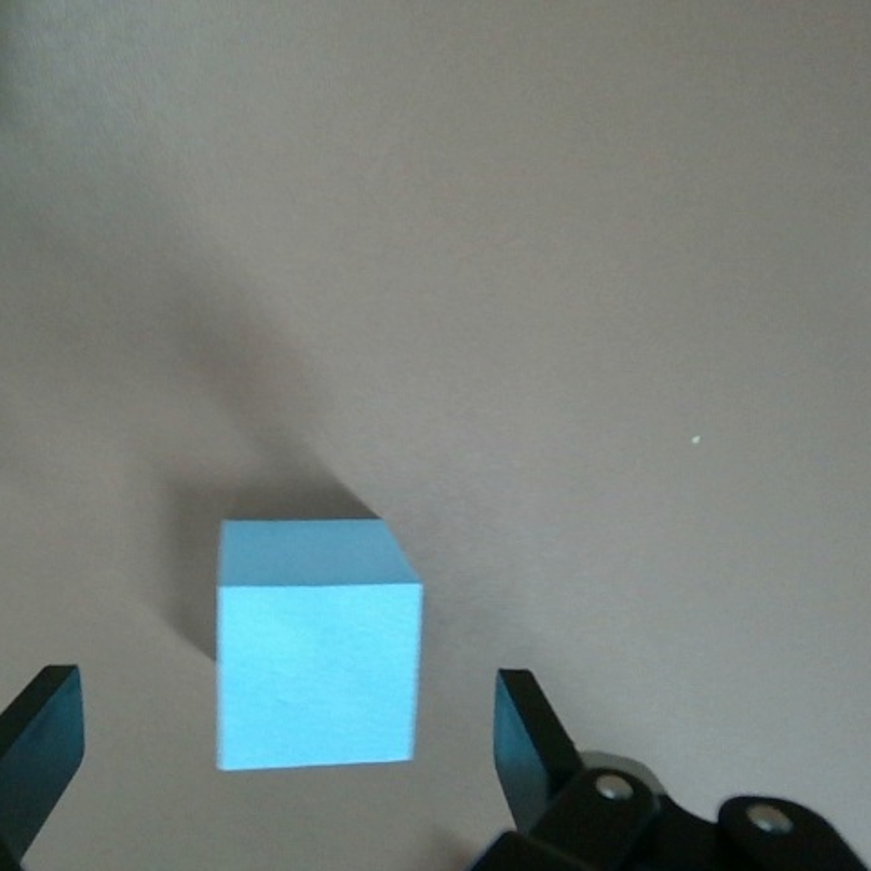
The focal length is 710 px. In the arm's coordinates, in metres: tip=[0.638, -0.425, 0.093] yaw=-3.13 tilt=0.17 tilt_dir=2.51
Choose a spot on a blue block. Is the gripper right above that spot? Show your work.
Blue block: pixel (318, 639)
Going straight down, the gripper lands at: (277, 635)
Gap right in the image ≈ 0.012 m
Gap up in the image ≈ -0.003 m
Image right, in the arm's axes = (cos(yaw), sin(yaw)) = (cos(-3.13), sin(-3.13)) = (-1.000, -0.012)
Image up, in the arm's axes = (-sin(yaw), cos(yaw)) = (0.012, -1.000)
Move = gap right × image right + gap up × image up = 0.012 × (-1.000, -0.012) + (-0.003) × (0.012, -1.000) = (-0.012, 0.003) m
New position = tip + move = (0.638, -0.425) + (-0.012, 0.003) = (0.626, -0.422) m
Distance to move = √((-0.012)² + 0.003²) = 0.012 m
Lined up (within 0.02 m)? 0.012 < 0.02, so yes
